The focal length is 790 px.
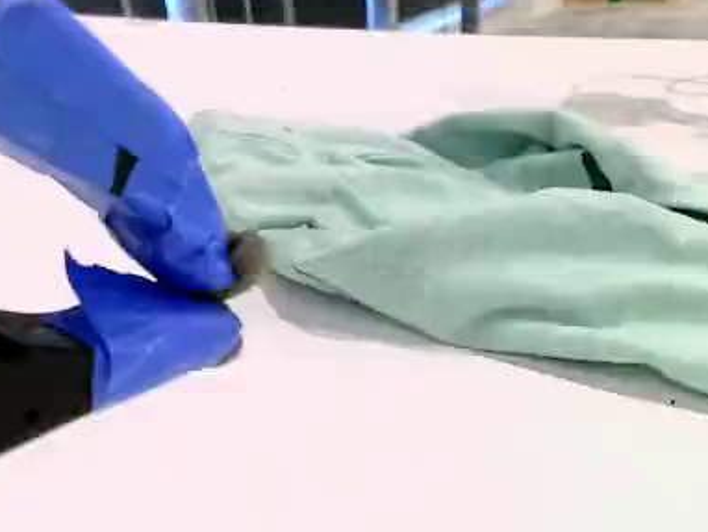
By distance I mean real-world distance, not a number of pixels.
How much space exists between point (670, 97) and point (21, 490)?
1.358 feet

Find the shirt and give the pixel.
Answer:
[555,260]

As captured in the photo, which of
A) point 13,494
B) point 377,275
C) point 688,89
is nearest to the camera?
point 13,494

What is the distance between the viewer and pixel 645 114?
439 millimetres

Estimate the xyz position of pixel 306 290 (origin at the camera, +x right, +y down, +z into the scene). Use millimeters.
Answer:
(-16, 9, 260)

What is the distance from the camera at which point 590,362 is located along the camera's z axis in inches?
8.47

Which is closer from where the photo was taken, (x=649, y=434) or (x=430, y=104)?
(x=649, y=434)

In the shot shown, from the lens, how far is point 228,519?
0.536ft

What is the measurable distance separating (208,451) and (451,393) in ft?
0.208

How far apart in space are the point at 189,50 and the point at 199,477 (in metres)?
0.566

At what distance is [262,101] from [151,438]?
1.176ft

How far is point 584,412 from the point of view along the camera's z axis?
7.65 inches

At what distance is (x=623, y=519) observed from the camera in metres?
0.161

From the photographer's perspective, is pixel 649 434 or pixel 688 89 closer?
pixel 649 434

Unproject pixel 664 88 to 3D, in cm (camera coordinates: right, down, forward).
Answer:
(17.8, -11.2, 48.6)

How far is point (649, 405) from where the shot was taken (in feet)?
0.644

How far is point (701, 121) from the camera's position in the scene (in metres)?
0.418

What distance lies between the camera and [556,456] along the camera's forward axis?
179mm
